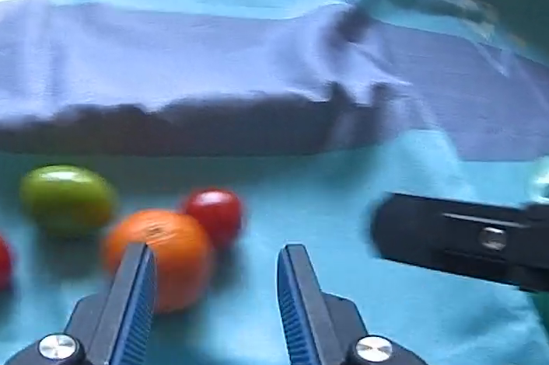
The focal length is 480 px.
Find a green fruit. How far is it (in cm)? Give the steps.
Position in the image: (67, 199)
Opposite edges: (68, 165), (68, 236)
Size in the image = 236 - 165 = 71 px
Physical size: about 3.2 cm
Distance from the camera = focal length * physical size / size in the image = 480 * 3.2 / 71 = 21.6 cm
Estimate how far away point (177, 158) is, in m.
0.255
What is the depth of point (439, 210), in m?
0.106
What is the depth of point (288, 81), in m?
0.294
